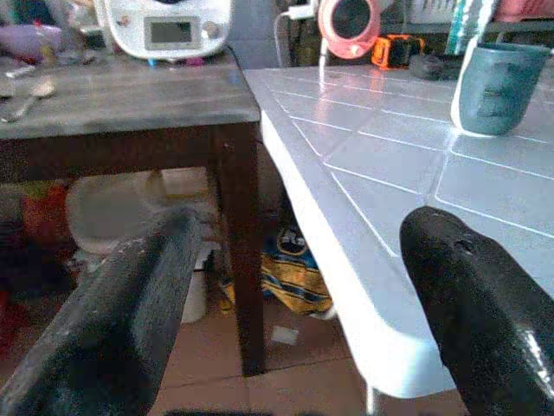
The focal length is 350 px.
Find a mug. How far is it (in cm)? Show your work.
Position in the image: (495, 87)
Edges: (459, 76), (529, 98)
Span in the image = sqrt((529 - 459)^2 + (98 - 76)^2) = 73 px
Physical span: about 7.5 cm
Distance from the camera = focal length * physical span / span in the image = 350 * 7.5 / 73 = 36.0 cm
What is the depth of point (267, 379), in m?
0.899
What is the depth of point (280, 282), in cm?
92.1
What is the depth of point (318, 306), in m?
0.890
